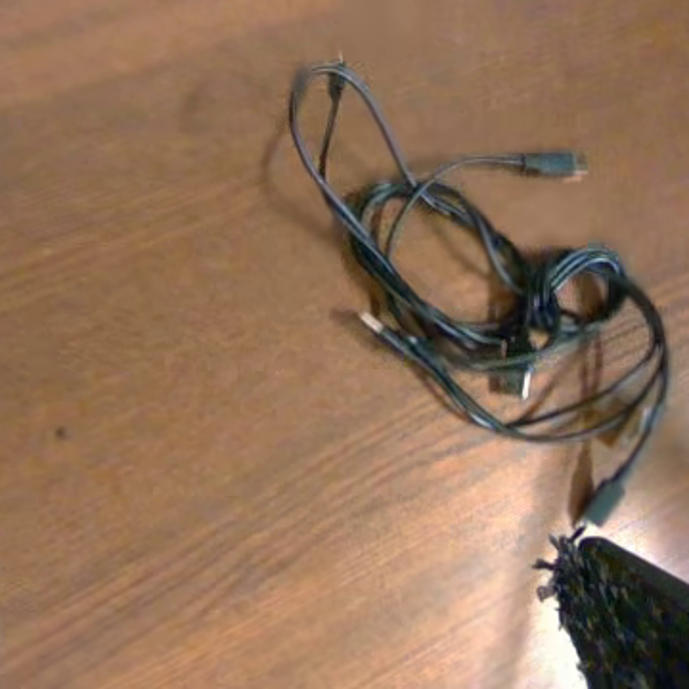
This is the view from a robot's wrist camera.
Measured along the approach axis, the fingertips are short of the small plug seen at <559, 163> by 0.302 meters.
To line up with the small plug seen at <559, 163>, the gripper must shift right.
